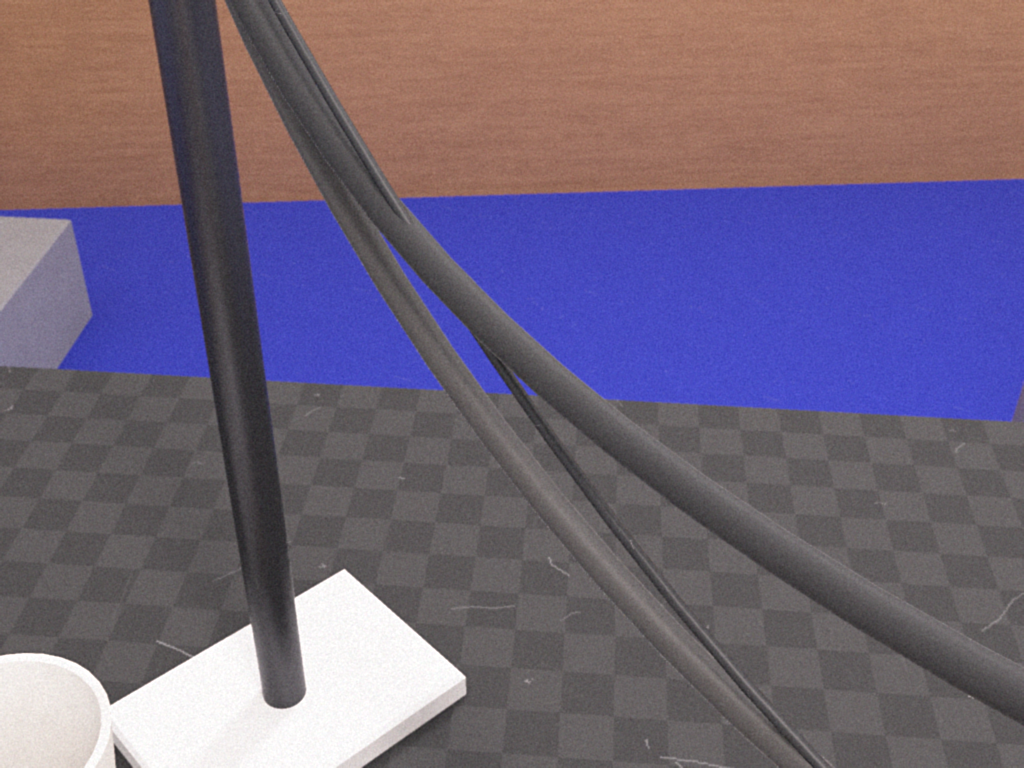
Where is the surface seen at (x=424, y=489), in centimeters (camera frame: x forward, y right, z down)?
(65.1, -4.7, 5.6)

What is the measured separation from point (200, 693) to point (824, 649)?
28.0cm

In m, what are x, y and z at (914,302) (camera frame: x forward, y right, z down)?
(2.575, 0.849, -0.172)

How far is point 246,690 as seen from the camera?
0.521 m

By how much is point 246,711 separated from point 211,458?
19.3 cm

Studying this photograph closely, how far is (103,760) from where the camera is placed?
40.2 centimetres

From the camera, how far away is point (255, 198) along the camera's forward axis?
2903mm

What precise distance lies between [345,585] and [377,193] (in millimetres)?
304

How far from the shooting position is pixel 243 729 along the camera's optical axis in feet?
1.654

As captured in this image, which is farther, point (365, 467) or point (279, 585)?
point (365, 467)

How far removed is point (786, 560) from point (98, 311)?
2449 mm

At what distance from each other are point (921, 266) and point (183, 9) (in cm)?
256.4

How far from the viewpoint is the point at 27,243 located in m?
2.284

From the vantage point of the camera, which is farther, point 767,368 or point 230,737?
point 767,368

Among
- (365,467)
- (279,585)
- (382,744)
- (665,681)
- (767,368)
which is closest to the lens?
(279,585)

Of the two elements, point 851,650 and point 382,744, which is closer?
point 382,744

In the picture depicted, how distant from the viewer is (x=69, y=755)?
45.1 cm

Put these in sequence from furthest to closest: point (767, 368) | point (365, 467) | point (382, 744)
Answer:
1. point (767, 368)
2. point (365, 467)
3. point (382, 744)

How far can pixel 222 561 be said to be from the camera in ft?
1.985

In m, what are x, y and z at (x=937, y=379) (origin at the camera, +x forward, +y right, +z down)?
(2.348, 0.819, -0.009)

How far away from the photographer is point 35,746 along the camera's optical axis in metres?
0.450

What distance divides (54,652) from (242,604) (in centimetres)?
8.6

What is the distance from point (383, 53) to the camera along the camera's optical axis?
272.4cm
